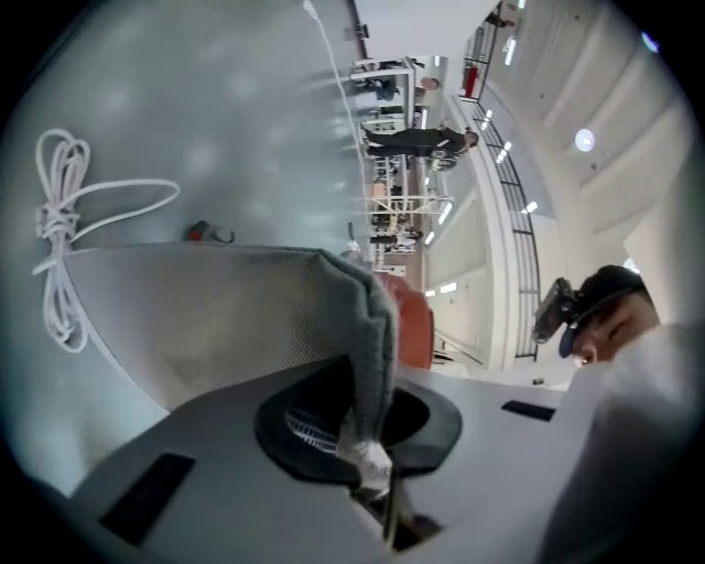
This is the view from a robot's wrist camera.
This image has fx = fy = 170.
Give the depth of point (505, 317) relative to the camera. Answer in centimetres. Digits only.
223.6
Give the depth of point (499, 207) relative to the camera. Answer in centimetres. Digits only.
247.9
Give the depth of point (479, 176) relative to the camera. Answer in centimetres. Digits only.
272.7
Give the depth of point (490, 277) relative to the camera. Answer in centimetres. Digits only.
250.5
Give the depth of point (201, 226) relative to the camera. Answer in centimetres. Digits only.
25.1
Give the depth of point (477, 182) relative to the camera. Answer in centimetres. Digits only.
276.7
